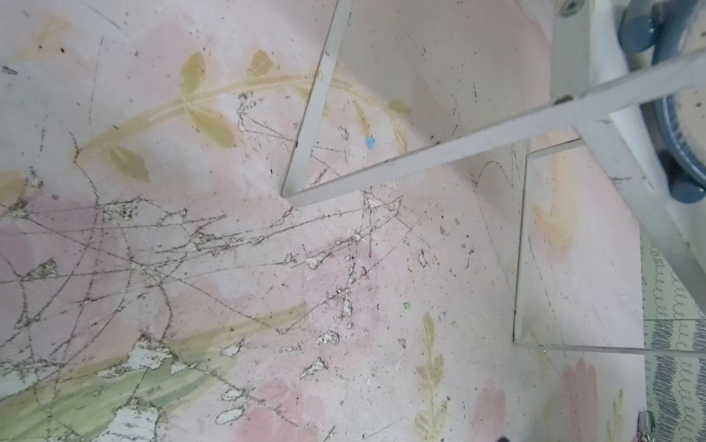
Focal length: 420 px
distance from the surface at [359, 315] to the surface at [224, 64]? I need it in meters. 0.165
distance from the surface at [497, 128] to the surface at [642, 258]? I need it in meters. 0.842
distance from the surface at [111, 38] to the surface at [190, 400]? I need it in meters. 0.163
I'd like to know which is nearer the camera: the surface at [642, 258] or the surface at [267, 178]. surface at [267, 178]
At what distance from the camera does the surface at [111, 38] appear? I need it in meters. 0.192
